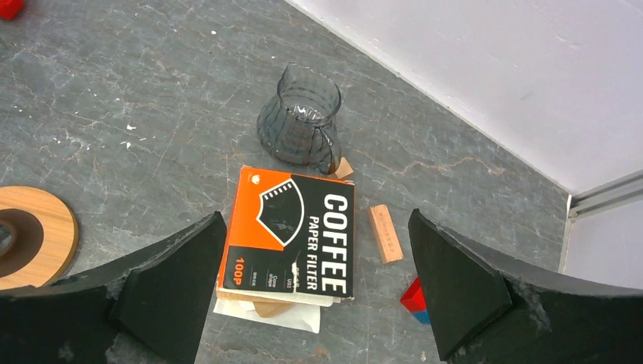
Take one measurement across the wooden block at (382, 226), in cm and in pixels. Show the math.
Physical span ≈ 7.5 cm
Opposite edges: (376, 204), (393, 261)
Span in pixels = √((393 - 376)² + (261 - 204)²) = 59 px
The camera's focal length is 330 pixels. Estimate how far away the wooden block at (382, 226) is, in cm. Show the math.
Distance = focal length × physical span / span in pixels = 330 × 7.5 / 59 = 41.9 cm
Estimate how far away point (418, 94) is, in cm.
56.0
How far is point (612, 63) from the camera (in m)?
0.419
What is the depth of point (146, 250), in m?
0.099
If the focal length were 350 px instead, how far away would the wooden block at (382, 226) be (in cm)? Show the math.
Distance = focal length × physical span / span in pixels = 350 × 7.5 / 59 = 44.5 cm
